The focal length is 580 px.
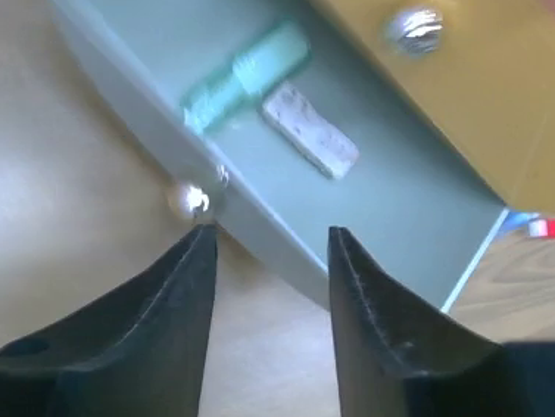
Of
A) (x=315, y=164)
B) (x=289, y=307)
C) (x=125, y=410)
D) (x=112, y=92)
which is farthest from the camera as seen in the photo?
(x=289, y=307)

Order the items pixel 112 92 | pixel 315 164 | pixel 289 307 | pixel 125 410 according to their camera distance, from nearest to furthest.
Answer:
1. pixel 125 410
2. pixel 112 92
3. pixel 315 164
4. pixel 289 307

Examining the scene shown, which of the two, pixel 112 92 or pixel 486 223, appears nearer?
pixel 112 92

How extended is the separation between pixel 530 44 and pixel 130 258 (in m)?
0.205

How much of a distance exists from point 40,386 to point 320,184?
0.253 metres

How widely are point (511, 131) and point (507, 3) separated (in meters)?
0.061

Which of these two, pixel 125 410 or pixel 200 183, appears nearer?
pixel 125 410

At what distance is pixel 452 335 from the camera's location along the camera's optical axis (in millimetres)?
81

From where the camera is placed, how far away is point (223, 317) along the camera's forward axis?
0.308 meters

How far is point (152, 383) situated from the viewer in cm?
8.6

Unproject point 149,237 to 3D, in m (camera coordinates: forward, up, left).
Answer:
(0.295, -0.014, 0.065)

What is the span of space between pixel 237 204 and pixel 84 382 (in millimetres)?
166

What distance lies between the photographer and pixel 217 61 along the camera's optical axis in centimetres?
28.2

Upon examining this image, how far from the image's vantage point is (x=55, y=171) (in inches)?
10.96

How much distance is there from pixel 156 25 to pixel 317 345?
0.627 feet

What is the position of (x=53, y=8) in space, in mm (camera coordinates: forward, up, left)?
(210, 74, 83)

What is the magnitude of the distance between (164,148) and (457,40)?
0.127 metres

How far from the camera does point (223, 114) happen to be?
0.281 m

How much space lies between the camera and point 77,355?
7.2cm

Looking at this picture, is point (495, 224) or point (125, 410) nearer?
point (125, 410)

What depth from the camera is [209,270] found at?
0.456 feet

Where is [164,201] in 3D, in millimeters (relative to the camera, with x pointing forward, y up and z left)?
(299, 4, 58)

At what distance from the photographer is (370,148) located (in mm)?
301
